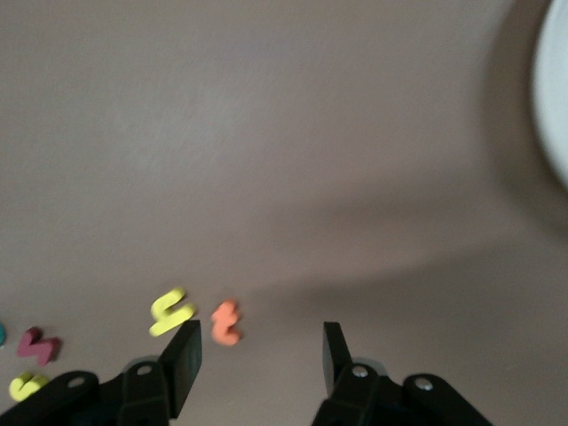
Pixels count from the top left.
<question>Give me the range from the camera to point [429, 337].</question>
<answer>around 23.7 cm</answer>
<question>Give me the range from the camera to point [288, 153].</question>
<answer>around 22.5 cm</answer>
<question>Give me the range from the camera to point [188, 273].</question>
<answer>around 24.3 cm</answer>
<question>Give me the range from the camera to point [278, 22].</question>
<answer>around 21.3 cm</answer>
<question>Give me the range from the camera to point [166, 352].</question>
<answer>around 12.7 cm</answer>
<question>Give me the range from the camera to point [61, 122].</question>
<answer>around 23.3 cm</answer>
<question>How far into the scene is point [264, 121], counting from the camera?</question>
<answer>around 22.3 cm</answer>
